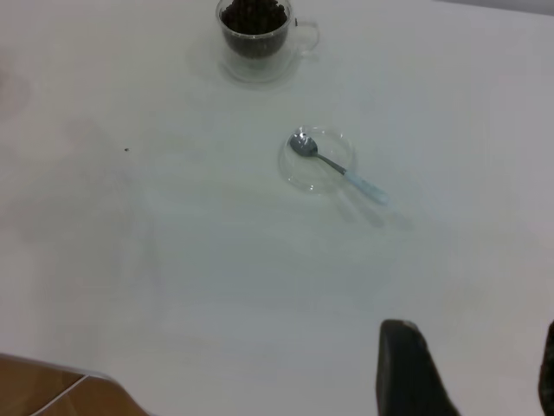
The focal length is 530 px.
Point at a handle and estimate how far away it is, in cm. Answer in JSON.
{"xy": [368, 190], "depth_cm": 55.1}
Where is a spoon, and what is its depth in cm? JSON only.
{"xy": [300, 142], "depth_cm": 58.0}
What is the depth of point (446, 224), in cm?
53.0
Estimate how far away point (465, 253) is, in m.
0.51
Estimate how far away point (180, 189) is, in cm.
55.4
